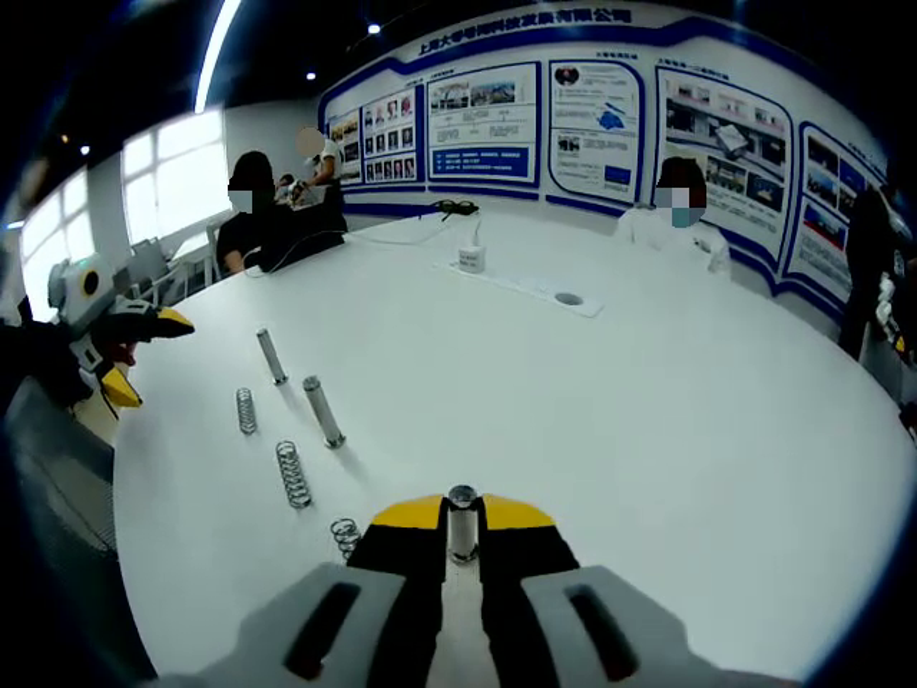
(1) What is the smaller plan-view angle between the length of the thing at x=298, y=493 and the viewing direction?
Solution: ~34 deg
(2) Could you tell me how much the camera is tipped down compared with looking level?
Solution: ~33 deg
